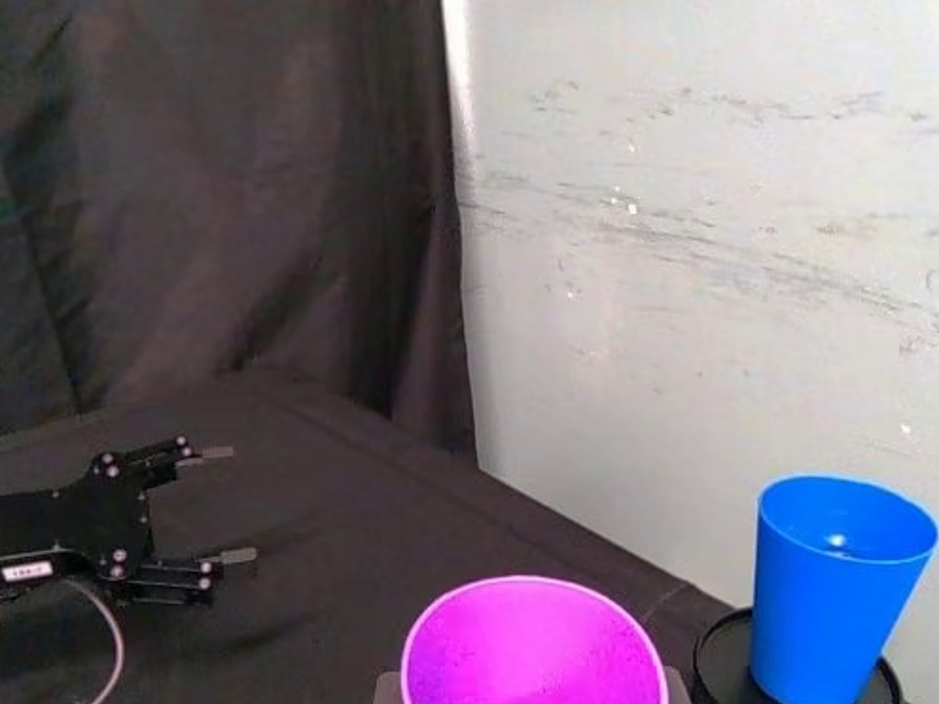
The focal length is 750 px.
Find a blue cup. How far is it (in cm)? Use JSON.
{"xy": [830, 581], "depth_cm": 26.3}
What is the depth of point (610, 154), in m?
0.783
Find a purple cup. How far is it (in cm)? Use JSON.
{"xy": [532, 680], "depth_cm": 17.0}
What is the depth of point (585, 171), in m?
0.816
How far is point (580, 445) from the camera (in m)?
0.968
